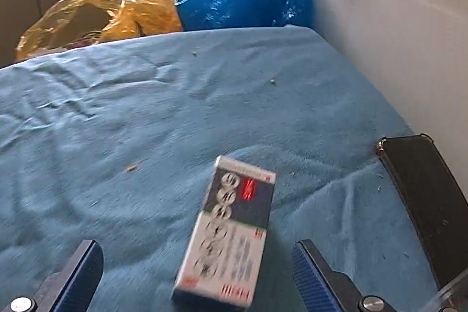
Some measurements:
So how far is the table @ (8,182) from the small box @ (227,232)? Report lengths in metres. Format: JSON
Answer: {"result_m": 0.161}
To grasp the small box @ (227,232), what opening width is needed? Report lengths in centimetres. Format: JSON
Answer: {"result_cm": 3.5}
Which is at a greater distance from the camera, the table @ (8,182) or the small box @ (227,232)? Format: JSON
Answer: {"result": "table"}
